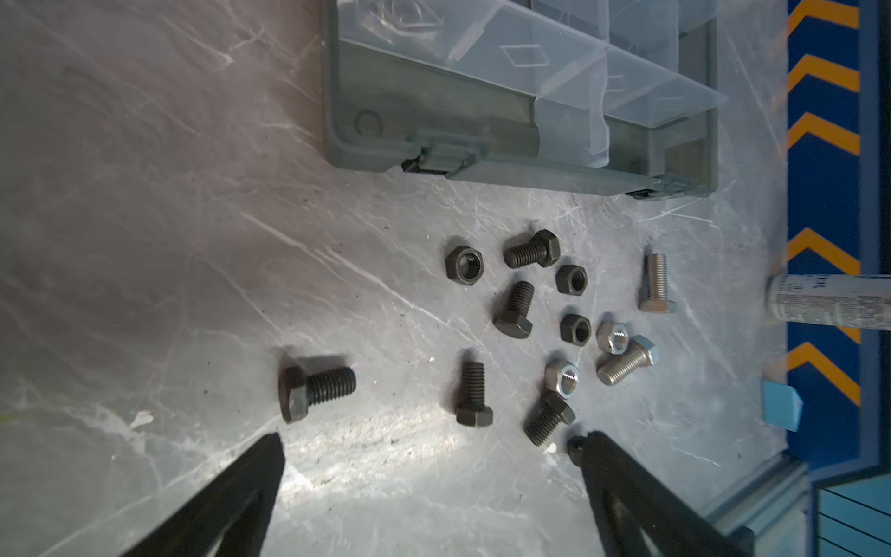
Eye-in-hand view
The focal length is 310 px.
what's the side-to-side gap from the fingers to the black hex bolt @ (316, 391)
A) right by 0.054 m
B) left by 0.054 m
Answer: B
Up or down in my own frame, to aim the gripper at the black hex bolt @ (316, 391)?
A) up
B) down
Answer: B
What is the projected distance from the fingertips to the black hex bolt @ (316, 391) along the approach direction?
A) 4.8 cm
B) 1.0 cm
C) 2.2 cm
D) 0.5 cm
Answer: A
